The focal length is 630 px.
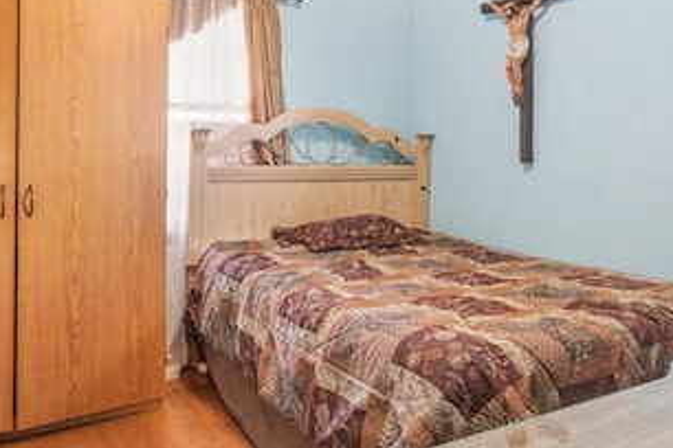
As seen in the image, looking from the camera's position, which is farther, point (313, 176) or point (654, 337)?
point (313, 176)

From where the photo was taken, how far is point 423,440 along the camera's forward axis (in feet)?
5.44

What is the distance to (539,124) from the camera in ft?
11.1

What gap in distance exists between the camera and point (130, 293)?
8.95 ft

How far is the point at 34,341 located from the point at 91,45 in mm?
1224

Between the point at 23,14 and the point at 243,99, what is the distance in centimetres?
138

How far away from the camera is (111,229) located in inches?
104

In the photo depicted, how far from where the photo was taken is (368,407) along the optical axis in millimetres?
1874

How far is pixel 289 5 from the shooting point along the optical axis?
12.0 ft

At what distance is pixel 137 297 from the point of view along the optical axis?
2747 mm

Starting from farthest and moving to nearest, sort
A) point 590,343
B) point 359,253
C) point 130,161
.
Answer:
point 359,253, point 130,161, point 590,343

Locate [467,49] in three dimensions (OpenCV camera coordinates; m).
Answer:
(0.79, -1.07, 3.78)

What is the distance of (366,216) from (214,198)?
0.88 meters

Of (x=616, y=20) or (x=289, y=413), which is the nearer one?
(x=289, y=413)

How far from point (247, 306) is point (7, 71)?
1.35 metres

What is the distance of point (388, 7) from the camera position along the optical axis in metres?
4.06

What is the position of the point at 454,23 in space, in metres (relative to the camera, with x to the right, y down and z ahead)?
(0.73, -1.26, 3.86)

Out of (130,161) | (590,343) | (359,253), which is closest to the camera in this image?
(590,343)

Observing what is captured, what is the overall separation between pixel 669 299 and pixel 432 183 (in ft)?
6.04

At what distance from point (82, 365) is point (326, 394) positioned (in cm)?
116

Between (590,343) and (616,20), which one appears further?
(616,20)

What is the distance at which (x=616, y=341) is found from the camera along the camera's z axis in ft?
6.70

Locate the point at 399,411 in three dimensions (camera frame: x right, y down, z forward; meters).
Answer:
(0.16, 0.48, 1.75)
